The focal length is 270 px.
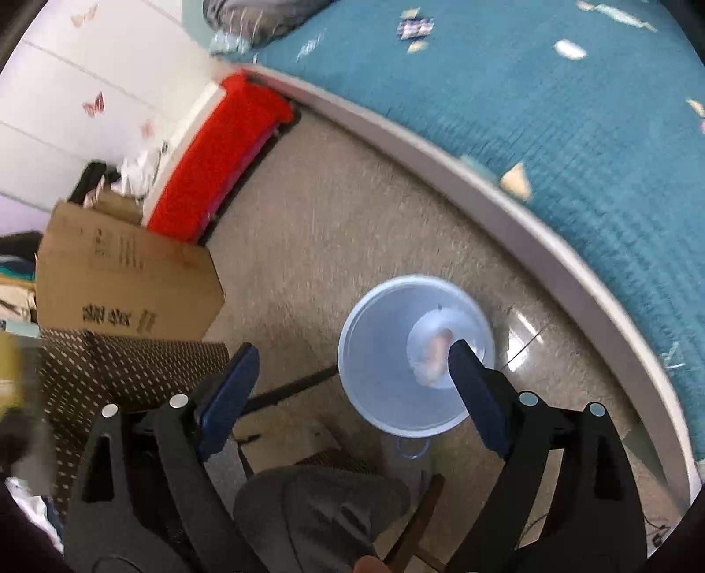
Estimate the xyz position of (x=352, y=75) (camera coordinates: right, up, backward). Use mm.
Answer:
(-3, 304, -340)

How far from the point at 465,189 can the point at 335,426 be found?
701mm

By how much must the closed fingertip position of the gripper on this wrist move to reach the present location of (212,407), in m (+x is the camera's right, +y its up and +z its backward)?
(-0.046, -0.007, 0.059)

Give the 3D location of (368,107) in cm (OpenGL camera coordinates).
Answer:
(2.0, 22.5, -32.3)

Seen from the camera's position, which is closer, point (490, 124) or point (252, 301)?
point (490, 124)

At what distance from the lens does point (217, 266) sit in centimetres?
114.6

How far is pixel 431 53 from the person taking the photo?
270mm

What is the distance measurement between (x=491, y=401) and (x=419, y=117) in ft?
0.958

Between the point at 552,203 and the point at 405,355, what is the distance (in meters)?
0.501

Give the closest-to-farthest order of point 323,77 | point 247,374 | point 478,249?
point 247,374, point 323,77, point 478,249

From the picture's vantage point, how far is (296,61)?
1.457 ft

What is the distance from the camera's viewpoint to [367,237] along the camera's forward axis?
771 millimetres

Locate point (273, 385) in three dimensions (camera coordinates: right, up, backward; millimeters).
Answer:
(-271, -380, -836)

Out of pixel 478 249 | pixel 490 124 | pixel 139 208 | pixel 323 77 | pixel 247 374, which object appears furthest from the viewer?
pixel 139 208

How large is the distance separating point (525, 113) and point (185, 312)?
1.190 metres

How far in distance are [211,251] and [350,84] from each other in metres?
1.121

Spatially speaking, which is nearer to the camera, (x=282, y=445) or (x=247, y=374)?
(x=247, y=374)

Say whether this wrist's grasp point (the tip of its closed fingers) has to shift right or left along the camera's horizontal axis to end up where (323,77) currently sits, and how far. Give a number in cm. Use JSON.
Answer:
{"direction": "left", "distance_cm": 5.4}

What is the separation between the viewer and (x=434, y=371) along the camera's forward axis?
556mm

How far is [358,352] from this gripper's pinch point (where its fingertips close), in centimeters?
36.0

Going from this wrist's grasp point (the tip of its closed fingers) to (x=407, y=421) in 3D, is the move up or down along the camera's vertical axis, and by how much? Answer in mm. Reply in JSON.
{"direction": "down", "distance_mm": 205}

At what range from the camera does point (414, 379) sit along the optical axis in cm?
58.0

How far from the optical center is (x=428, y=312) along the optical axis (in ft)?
1.949

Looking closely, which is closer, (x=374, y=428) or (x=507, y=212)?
(x=507, y=212)

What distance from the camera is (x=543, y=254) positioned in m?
0.222

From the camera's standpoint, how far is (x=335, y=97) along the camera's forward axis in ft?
1.263

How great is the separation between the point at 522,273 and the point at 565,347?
20.6cm
